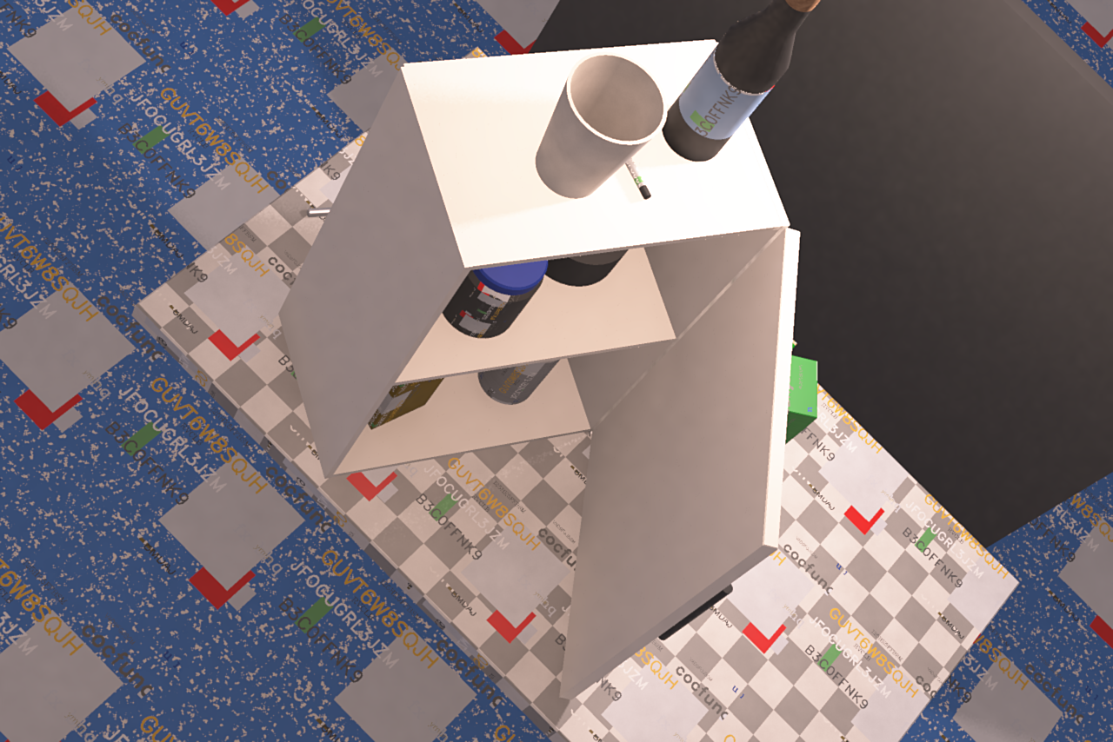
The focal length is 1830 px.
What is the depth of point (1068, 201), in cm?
210.3
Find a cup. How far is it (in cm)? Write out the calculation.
Position in the image: (609, 110)
Endpoints: (537, 171), (647, 69)
Span in pixels = √((647 − 537)² + (171 − 69)²) = 150 px
Physical span ≈ 12.9 cm
Depth = focal length × physical span / span in pixels = 1830 × 12.9 / 150 = 157.4 cm
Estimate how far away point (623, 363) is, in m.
1.969
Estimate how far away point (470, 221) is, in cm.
154.1
